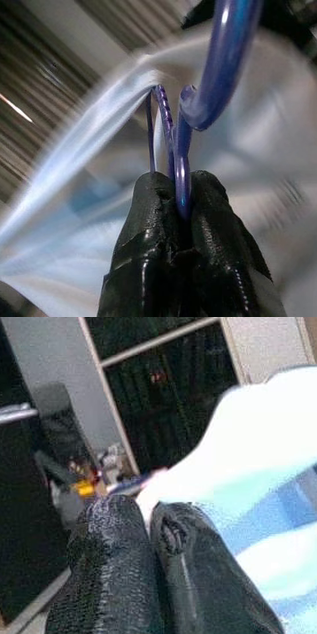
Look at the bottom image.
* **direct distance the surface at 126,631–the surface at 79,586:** 1.1 centimeters.
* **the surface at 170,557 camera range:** 7.2 centimeters.
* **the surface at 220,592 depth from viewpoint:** 6.5 centimeters.
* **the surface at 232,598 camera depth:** 6.5 centimeters.
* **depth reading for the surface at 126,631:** 5.8 centimeters.
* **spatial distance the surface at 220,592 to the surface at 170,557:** 1.0 centimeters.
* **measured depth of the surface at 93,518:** 8.0 centimeters.
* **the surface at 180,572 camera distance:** 6.8 centimeters.
